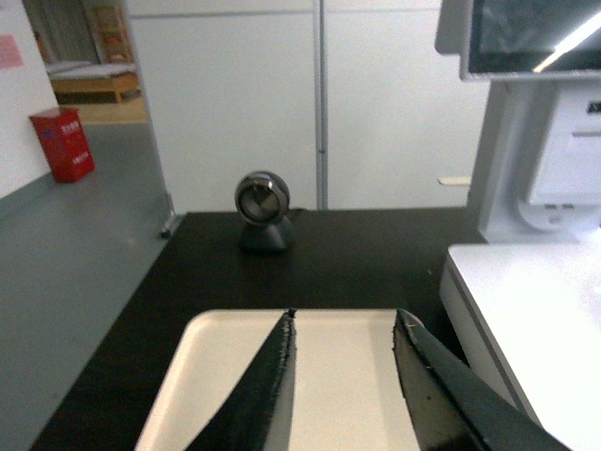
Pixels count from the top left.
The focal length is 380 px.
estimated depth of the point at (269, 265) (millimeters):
614
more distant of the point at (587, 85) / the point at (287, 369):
point at (587, 85)
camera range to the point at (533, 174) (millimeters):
478
